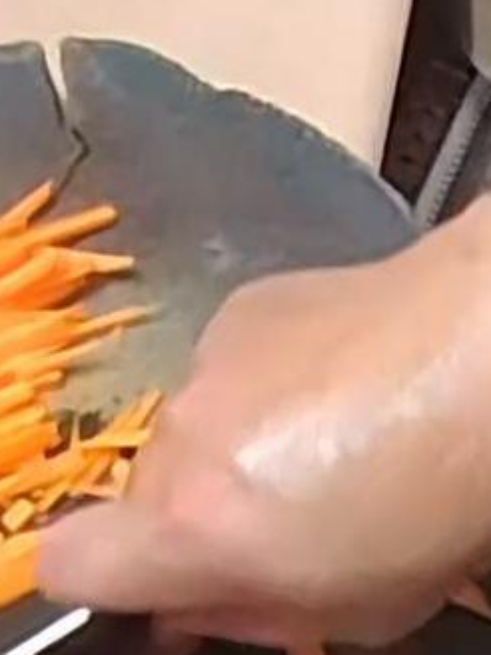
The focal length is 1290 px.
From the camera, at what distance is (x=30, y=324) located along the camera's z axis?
0.410m

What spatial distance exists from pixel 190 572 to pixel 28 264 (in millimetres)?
172

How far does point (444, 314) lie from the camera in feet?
0.879

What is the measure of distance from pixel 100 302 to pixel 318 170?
91 mm

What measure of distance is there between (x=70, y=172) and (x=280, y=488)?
21.1 cm

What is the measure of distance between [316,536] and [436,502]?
2.5cm

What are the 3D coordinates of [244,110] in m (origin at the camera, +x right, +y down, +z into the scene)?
(0.000, -0.078, 0.461)

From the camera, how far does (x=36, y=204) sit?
437 millimetres

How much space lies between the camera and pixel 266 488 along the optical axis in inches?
10.51

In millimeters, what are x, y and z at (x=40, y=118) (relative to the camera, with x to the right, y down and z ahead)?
(-75, -76, 461)

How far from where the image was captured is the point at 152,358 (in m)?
0.412

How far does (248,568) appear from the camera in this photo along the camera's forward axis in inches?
10.65

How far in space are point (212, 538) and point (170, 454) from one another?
2.0 cm

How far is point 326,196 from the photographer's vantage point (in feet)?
1.459

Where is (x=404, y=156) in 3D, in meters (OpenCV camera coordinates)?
(0.091, -0.098, 0.734)

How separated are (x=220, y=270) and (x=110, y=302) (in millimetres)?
38

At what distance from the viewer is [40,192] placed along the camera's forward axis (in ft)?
1.437

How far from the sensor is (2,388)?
40.0 centimetres
